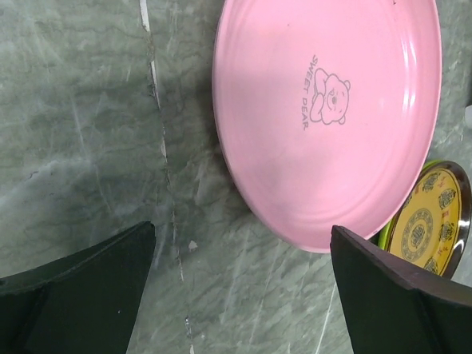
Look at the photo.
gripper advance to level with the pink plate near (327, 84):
10.5cm.
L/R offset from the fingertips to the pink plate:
5.3cm right.
